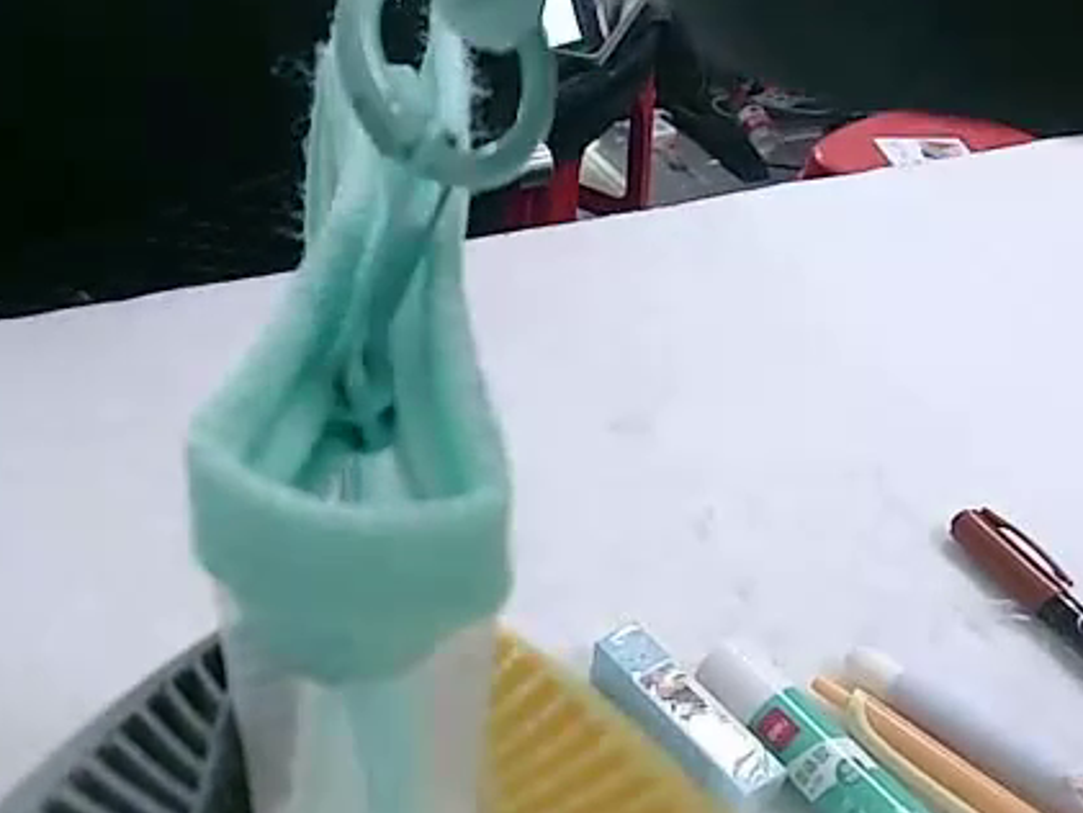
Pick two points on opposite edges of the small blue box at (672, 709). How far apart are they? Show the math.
Actual size ≈ 5.3 cm
Opposite edges: (601, 638), (760, 796)
Apparent size = sqrt((760 - 601)^2 + (796 - 638)^2) = 224 px
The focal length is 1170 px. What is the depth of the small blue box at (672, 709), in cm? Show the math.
Distance = focal length * actual size / apparent size = 1170 * 5.3 / 224 = 27.7 cm
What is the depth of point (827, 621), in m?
0.33
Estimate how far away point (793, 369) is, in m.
0.41
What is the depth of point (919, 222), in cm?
49.0
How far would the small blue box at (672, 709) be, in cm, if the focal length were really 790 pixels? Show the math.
Distance = focal length * actual size / apparent size = 790 * 5.3 / 224 = 18.7 cm
